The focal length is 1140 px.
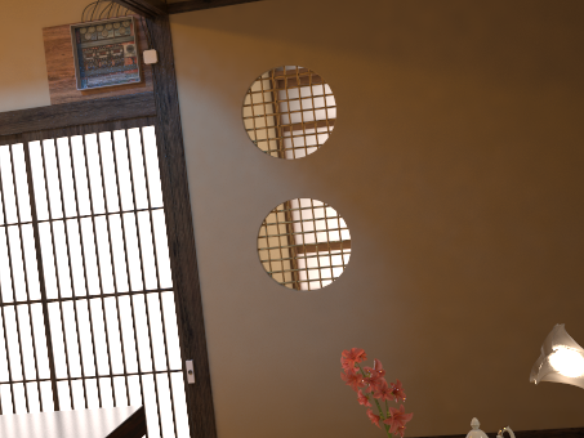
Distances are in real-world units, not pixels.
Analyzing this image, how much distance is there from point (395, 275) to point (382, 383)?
6.33 feet

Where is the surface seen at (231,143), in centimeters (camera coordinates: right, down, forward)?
(-28, -34, 517)

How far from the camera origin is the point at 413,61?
5.07m

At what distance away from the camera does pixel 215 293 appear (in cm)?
522

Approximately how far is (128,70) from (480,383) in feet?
6.87

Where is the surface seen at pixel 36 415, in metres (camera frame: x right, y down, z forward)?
(-0.82, 0.64, 3.62)

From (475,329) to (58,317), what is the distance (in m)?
3.13

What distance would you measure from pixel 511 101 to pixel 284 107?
1123 cm

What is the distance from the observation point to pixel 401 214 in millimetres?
5107

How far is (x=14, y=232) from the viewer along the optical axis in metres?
7.36

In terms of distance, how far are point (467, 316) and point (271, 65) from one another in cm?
140

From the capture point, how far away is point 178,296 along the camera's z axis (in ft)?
17.2

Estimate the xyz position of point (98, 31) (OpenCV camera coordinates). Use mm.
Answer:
(-888, -865, 5202)

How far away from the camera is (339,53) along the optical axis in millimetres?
5100

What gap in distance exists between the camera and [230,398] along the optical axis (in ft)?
17.2

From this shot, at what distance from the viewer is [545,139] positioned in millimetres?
5022

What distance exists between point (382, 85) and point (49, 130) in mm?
1545

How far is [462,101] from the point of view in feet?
16.6
